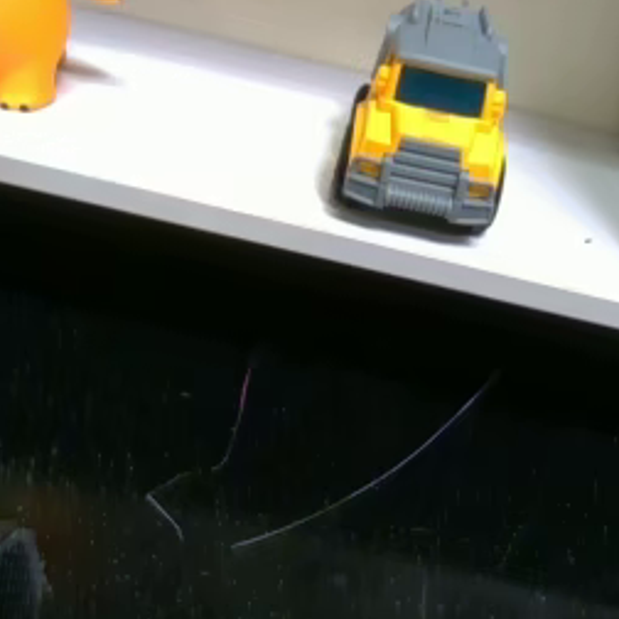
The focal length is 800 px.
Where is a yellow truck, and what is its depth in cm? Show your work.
Pixel: (428, 114)
Endpoints: (359, 93), (505, 127)
Size in pixels = √((505 − 359)² + (127 − 93)²) = 150 px
Real size ≈ 5.7 cm
Depth = focal length × real size ÷ size in pixels = 800 × 5.7 ÷ 150 = 30.4 cm
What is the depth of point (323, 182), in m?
0.33
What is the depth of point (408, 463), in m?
0.34
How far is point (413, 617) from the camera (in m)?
0.27
